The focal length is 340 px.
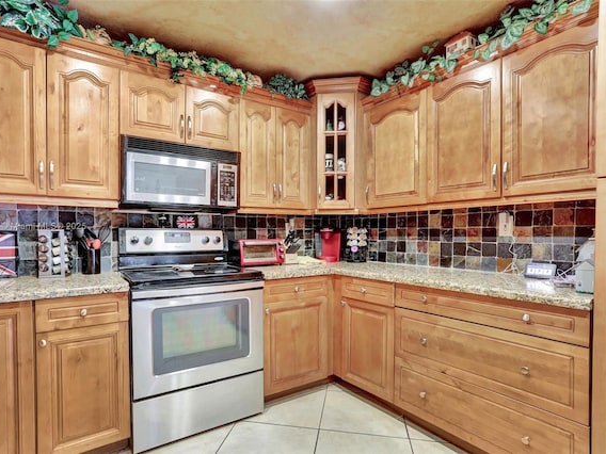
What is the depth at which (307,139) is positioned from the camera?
271 cm

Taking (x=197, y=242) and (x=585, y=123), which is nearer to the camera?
(x=585, y=123)

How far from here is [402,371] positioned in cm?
205

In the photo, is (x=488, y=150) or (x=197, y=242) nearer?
(x=488, y=150)

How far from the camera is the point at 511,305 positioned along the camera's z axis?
1.58m

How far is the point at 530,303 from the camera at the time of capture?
152 centimetres

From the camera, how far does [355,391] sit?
95.2 inches

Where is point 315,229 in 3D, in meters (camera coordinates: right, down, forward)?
(0.11, 0.02, 3.08)

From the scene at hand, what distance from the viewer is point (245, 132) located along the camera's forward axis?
7.85ft

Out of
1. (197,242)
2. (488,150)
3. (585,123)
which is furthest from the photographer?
(197,242)

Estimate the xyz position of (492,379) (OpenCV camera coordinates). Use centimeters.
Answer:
(91, 74, 165)

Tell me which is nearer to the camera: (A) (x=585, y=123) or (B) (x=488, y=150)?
(A) (x=585, y=123)

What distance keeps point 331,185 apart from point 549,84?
1456 millimetres

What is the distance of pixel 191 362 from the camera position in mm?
1874

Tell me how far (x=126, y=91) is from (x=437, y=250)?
2.30m

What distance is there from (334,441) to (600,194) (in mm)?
1715

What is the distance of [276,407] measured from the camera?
221cm

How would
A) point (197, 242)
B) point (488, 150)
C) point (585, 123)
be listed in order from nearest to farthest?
1. point (585, 123)
2. point (488, 150)
3. point (197, 242)

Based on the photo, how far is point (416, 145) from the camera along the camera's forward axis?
2.31 meters

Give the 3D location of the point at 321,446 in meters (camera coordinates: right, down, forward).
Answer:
(0.10, 1.19, 1.83)

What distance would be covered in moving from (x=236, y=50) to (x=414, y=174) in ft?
4.79

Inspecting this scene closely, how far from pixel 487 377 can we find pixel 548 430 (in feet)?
0.93

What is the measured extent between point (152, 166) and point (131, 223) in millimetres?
461
